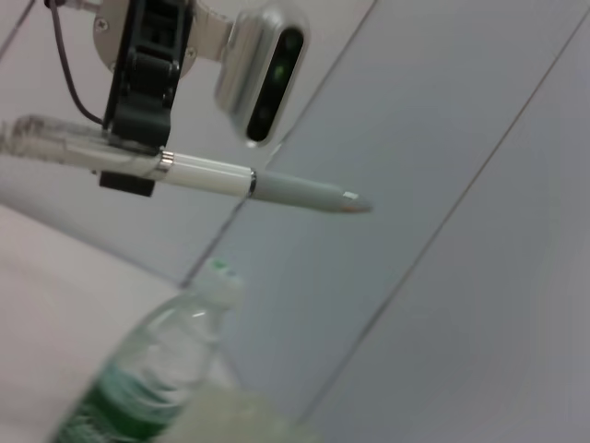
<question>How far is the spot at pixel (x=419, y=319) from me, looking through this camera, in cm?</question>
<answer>Looks like 57.4 centimeters.</answer>
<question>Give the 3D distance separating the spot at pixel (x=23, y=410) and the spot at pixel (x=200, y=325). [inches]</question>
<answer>Straight line: 6.8 inches.</answer>
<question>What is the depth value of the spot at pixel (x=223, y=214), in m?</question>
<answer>It's about 0.953 meters away.</answer>
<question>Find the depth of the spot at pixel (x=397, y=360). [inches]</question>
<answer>22.4 inches or so.</answer>
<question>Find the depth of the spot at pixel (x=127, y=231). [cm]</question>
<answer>Roughly 89.7 centimeters from the viewpoint.</answer>
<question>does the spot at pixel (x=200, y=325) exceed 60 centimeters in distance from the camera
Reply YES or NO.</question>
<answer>NO.</answer>
